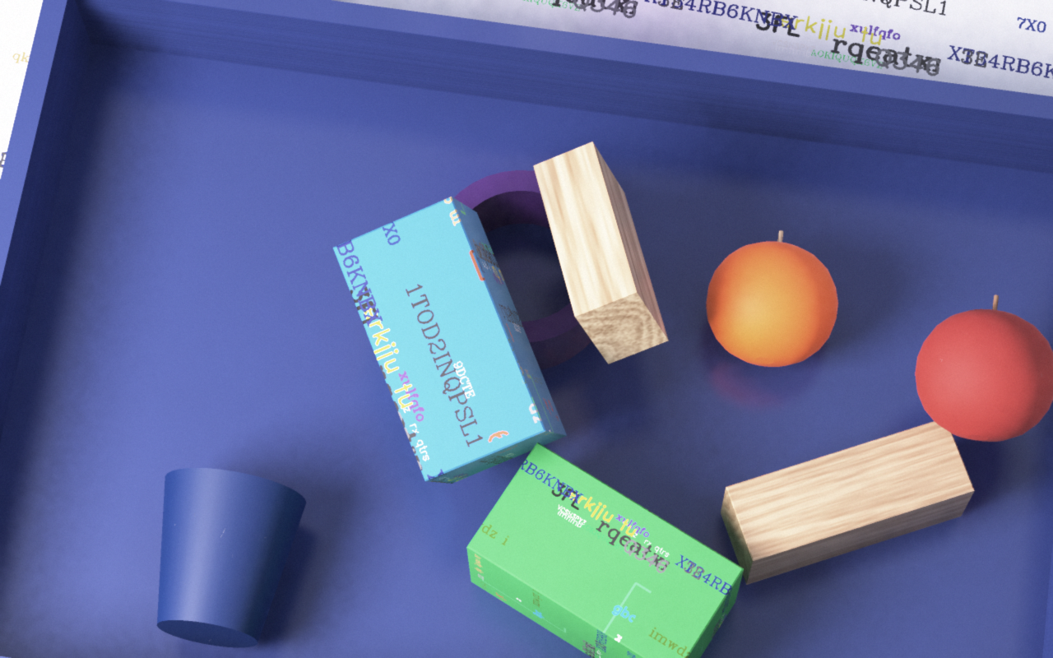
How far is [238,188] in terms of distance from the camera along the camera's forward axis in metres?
1.505

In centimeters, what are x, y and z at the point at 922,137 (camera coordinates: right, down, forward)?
(22.1, -10.7, 148.3)

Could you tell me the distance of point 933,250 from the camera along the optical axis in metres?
1.488

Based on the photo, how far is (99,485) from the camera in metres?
1.447

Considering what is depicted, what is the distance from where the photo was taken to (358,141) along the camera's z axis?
1.514 meters

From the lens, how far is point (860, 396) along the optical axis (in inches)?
57.45

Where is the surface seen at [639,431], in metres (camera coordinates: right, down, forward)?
(0.062, 0.056, 1.454)

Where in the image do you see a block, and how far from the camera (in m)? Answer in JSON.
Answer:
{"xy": [846, 501], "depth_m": 1.387}

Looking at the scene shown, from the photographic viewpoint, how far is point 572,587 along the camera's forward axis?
4.429ft

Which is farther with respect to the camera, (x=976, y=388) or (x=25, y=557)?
(x=25, y=557)

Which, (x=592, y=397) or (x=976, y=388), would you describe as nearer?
(x=976, y=388)

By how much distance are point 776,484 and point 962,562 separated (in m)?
0.118

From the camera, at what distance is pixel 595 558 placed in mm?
1355

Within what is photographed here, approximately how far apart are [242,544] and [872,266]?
0.388 meters

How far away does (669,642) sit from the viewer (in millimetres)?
1340

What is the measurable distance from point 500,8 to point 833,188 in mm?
221

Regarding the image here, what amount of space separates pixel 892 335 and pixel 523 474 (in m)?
0.238
